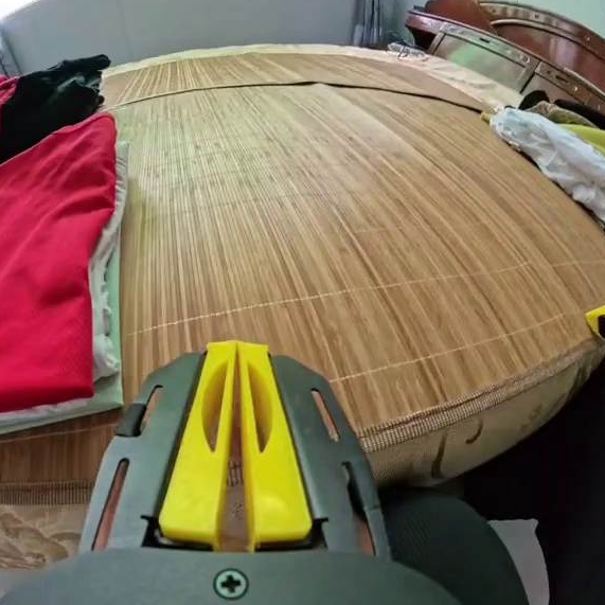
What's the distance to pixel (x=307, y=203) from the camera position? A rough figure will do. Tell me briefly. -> Depth: 366 mm.
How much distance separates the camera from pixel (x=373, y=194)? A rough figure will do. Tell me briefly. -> 399 mm, roughly.
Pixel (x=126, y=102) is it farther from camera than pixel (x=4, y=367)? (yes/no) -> yes
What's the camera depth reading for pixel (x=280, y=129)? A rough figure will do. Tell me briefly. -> Close to 518 mm.
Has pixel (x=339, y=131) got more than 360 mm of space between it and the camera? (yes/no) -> yes
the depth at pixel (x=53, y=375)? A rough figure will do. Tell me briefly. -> Roughly 141 mm.
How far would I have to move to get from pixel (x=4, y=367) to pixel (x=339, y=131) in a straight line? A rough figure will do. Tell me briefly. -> About 611 mm apart.
